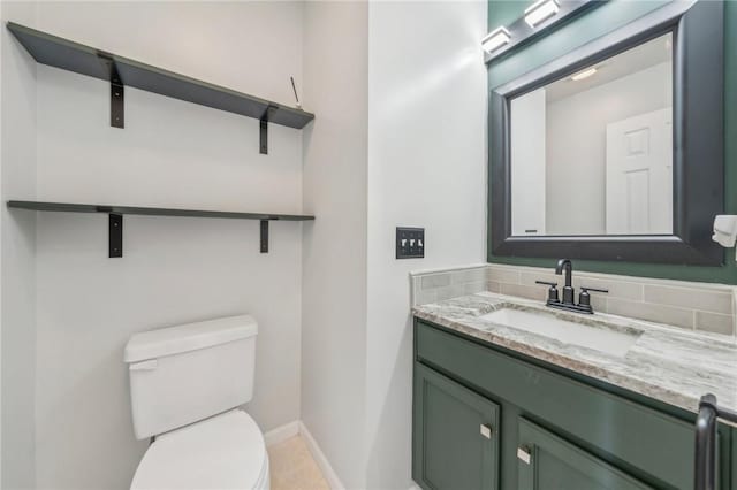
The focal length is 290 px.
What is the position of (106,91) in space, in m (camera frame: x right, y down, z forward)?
(-1.07, -0.63, 1.17)

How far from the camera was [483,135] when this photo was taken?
156 cm

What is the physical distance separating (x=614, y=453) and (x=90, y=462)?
6.02ft

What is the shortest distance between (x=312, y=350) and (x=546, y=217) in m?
1.38

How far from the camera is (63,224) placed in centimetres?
111

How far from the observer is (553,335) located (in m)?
1.17

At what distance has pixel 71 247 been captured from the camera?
113 centimetres

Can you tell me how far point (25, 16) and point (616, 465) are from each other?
2.25m

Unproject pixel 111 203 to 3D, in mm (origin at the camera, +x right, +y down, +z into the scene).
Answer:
(-1071, -175, 1193)

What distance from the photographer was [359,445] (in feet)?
3.80

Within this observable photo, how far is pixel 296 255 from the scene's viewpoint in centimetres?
168

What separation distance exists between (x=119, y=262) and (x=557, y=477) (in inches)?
67.2

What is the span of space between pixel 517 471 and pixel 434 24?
69.4 inches

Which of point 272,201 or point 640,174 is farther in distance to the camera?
point 272,201

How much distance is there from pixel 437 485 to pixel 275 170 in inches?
64.8

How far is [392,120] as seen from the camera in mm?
1166

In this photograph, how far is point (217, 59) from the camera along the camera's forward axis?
1.44m

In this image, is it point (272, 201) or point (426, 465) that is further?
point (272, 201)

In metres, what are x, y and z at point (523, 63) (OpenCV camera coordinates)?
(0.78, -0.91, 1.44)

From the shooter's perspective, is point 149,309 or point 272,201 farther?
point 272,201

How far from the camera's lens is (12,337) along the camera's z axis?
95 cm
